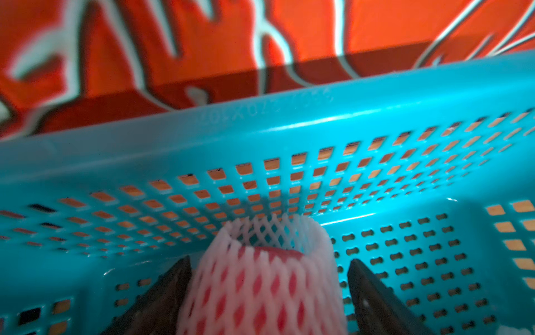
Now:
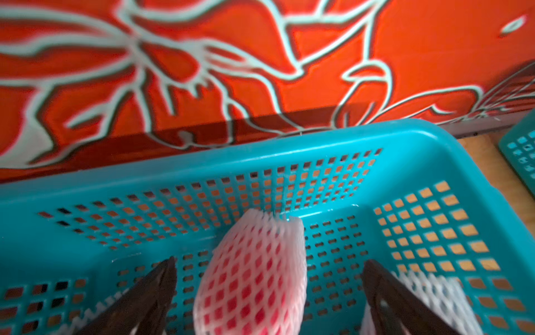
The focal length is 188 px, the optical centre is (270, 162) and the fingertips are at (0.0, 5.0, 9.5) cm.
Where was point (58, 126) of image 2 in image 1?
[1, 76]
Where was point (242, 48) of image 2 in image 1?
out of view
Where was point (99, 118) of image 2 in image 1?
[58, 61]
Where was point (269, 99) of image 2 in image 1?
[330, 26]
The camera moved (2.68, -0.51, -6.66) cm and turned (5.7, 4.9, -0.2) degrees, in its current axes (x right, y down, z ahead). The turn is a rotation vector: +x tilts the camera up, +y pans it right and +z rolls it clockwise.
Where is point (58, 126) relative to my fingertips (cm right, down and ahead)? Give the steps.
Same point in image 1: (1, 76)
Lens distortion: small
Without the rotation = (1, 76) rotated by (-5.7, -4.9, 0.2) degrees = (-41, 87)
Disparity in x = -41 − 58 = -99 px
Pixels from centre = -41 − 270 = -311 px
Depth = (focal length × move right − pixels from centre × move ahead) ÷ disparity = (188 × 2.68 − (-311) × (-6.66)) ÷ (-99) = (503.84 − 2071.26) ÷ (-99) = -1567.42 ÷ (-99) = 15.8 cm
Right of the camera ≈ -18.0 cm
Down from the camera ≈ -2.8 cm
From the fingertips = (right, down, depth) − fingertips = (-18.0, -2.8, 15.8) − (0.0, 5.0, 9.5) = (-18.0, -7.8, 6.3) cm
Is that point where the fingertips would close? no
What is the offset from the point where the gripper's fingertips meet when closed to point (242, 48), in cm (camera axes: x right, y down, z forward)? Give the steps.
Same point in image 1: out of view, so can't triangulate
Estimated depth ≈ 13.6 cm
Right of the camera ≈ -2.1 cm
Down from the camera ≈ -7.7 cm
From the fingertips = (right, down, depth) − fingertips = (-2.1, -7.7, 13.6) − (0.0, 5.0, 9.5) = (-2.1, -12.7, 4.1) cm
Is that point where the fingertips would close? no
